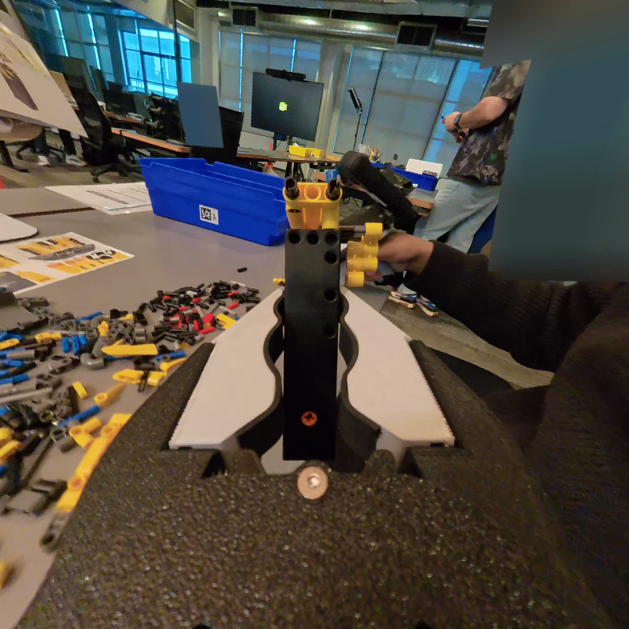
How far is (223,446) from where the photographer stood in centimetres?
6.3

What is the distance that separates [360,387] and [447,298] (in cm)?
33.9

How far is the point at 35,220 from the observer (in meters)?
0.429

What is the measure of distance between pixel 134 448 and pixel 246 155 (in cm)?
297.6

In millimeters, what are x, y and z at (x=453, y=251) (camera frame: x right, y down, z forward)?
(192, -88, 366)

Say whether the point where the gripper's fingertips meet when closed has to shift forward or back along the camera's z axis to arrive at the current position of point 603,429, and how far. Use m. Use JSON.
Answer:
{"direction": "forward", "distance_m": 0.024}

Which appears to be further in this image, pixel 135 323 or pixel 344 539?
pixel 135 323

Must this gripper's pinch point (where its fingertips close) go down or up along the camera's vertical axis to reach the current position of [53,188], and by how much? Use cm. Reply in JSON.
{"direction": "up", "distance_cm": 25.5}

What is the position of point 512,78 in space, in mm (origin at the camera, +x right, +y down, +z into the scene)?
(859, -1027, 1147)

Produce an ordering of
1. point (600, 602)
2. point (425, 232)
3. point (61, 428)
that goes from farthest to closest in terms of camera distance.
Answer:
point (425, 232) > point (61, 428) > point (600, 602)

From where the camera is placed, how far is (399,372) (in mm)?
82

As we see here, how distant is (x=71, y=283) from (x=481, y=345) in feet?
6.780

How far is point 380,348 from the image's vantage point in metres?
0.092

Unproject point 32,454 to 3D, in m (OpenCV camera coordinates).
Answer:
(-0.172, 0.085, 0.161)

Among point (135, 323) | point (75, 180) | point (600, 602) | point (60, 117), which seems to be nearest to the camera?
point (600, 602)

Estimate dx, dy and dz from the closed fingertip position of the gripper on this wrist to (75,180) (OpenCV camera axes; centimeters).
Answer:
(-280.7, -156.5, 294.7)

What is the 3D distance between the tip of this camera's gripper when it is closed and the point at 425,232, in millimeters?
1818

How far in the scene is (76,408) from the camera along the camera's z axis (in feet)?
0.622

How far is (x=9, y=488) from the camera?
0.142 metres

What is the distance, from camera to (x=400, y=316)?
6.270ft

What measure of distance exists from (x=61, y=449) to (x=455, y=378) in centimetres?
22.7

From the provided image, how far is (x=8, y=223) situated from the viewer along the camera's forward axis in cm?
39.4

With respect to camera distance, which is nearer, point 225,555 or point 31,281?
point 225,555

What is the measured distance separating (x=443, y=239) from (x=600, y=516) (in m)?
1.948

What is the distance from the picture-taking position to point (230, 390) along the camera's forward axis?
0.247 feet

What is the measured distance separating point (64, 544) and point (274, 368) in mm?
55

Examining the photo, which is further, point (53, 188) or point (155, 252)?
point (53, 188)
